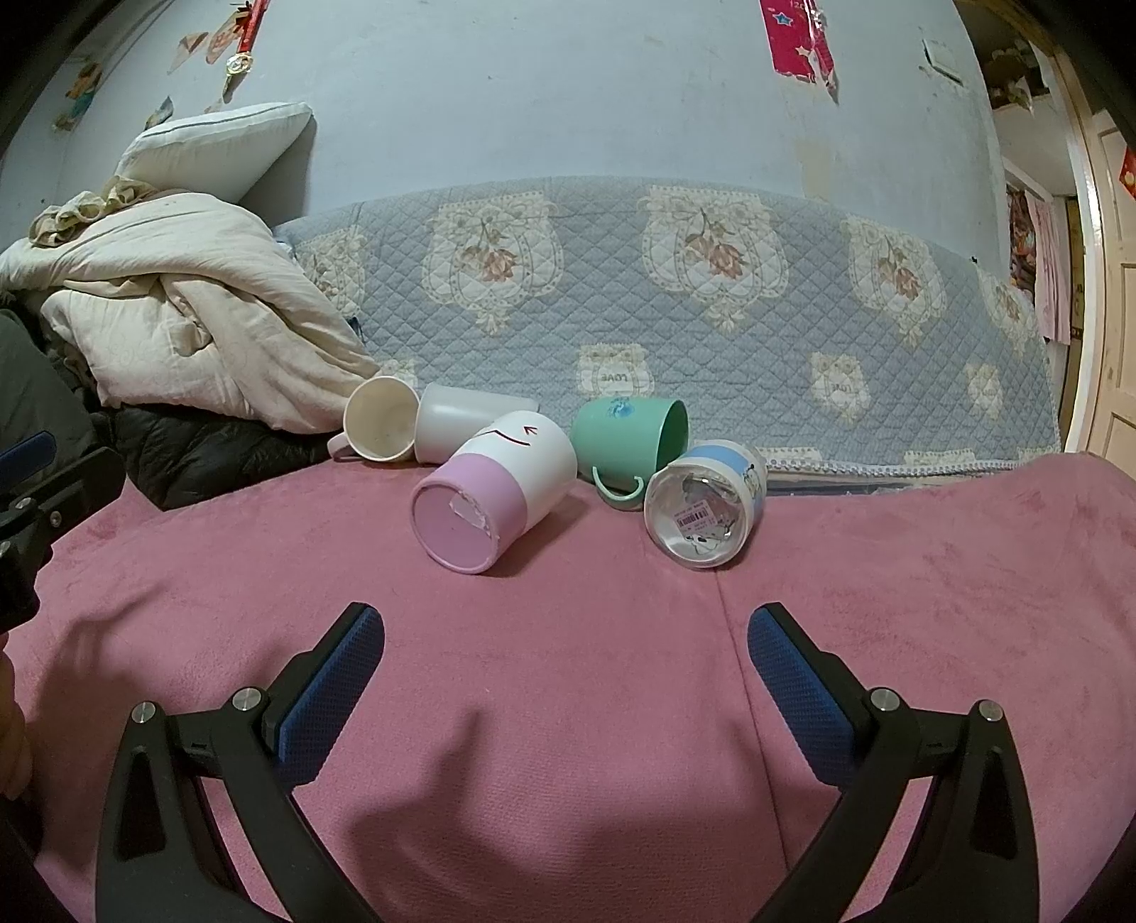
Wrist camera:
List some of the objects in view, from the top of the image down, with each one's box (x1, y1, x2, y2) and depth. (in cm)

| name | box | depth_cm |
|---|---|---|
| blue quilted floral cover | [276, 178, 1058, 476] | 47.4 |
| white cup | [327, 375, 419, 462] | 40.1 |
| white cup | [414, 383, 539, 464] | 38.8 |
| green mug | [570, 397, 689, 510] | 36.9 |
| pink and white cup | [411, 410, 577, 574] | 25.1 |
| blue and white cup | [644, 440, 768, 569] | 30.5 |

